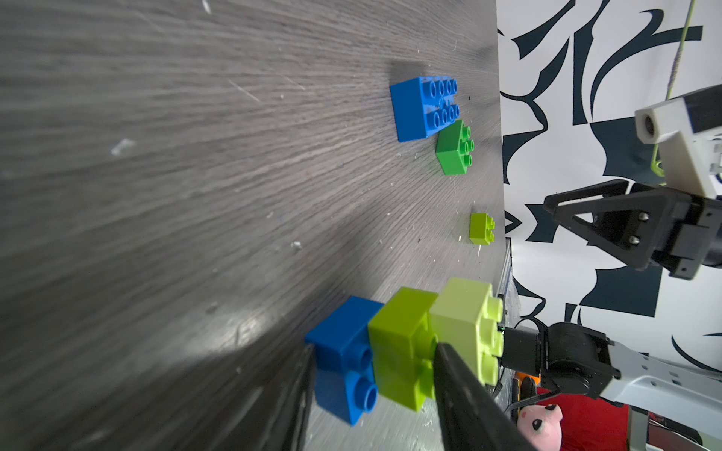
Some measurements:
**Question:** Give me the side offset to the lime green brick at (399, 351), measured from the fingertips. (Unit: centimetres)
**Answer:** right: 1

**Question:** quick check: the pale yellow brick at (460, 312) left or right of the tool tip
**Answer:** right

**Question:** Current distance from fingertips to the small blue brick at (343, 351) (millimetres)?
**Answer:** 21

